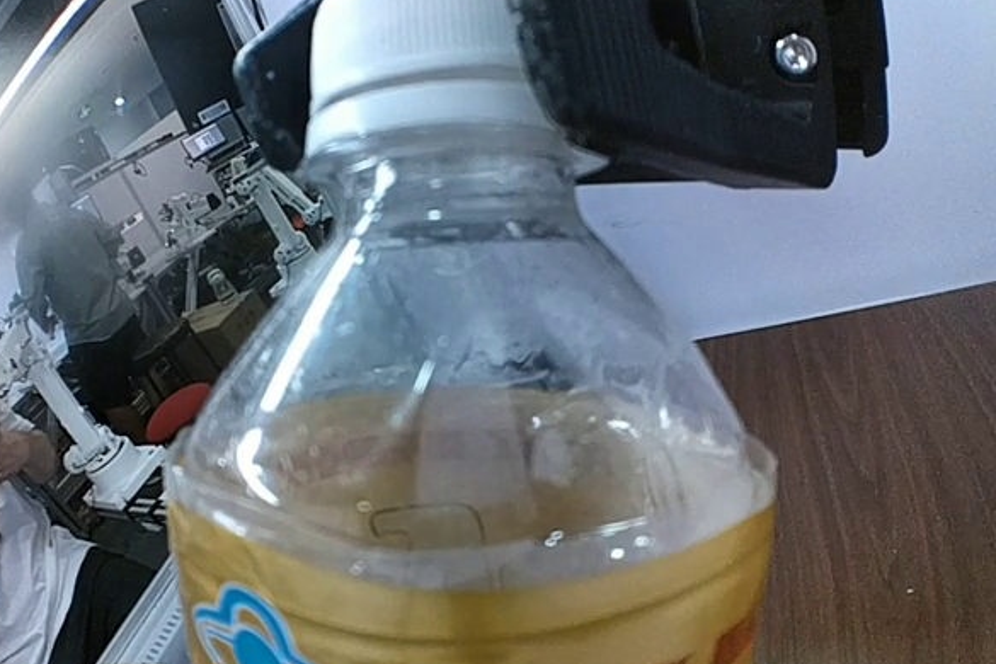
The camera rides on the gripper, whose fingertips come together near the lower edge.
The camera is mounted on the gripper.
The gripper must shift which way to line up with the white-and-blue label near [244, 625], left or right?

left

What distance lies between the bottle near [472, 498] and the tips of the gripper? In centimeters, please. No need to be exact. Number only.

6

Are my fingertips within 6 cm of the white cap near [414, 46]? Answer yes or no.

No

